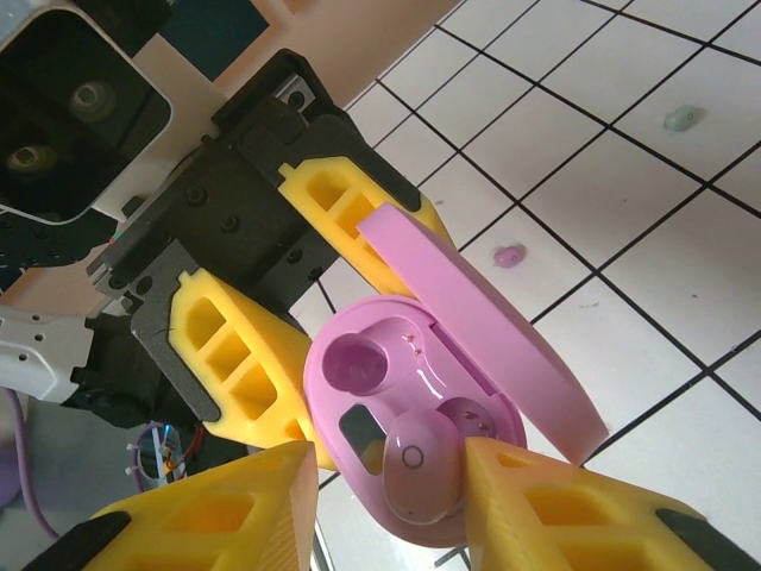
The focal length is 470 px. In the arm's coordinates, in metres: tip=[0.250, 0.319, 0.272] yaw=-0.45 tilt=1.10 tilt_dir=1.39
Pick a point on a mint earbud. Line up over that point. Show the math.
Mint earbud: pixel (681, 117)
Spot straight below the gripper: (390, 463)
Error right in the image ≈ 0.142 m
Error up in the image ≈ 0.292 m
Image right, in the arm's axes = (cos(yaw), sin(yaw)) = (cos(-0.45), sin(-0.45)) = (0.900, -0.435)
Image up, in the arm's axes = (-sin(yaw), cos(yaw)) = (0.435, 0.900)
Move = error right × image right + error up × image up = 0.142 × (0.900, -0.435) + 0.292 × (0.435, 0.900) = (0.255, 0.201) m
Target = tip + move = (0.250, 0.319) + (0.255, 0.201) = (0.505, 0.520) m
Distance to move = √(0.255² + 0.201²) = 0.325 m
Lined up before moving (within 0.02 m)? 0.325 ≥ 0.02, so no
